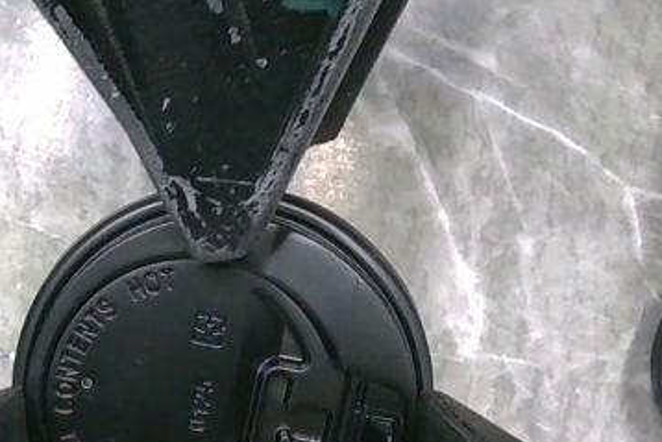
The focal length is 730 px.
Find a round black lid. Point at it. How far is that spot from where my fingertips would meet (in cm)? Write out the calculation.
Where the fingertips would meet: pixel (221, 408), depth ≈ 14.9 cm
Round black lid: pixel (222, 413), depth ≈ 14.6 cm
Forward = object depth - fingertip depth = 14.6 - 14.9 = -0.3 cm
Right of the fingertips ≈ 0.0 cm
Down from the fingertips ≈ 0.1 cm
Total distance = √(forward² + right² + down²) = √((-0.3)² + 0.0² + 0.1²) = 0.3 cm
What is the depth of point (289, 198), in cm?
15.0
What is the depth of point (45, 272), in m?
0.281
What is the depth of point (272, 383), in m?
0.145
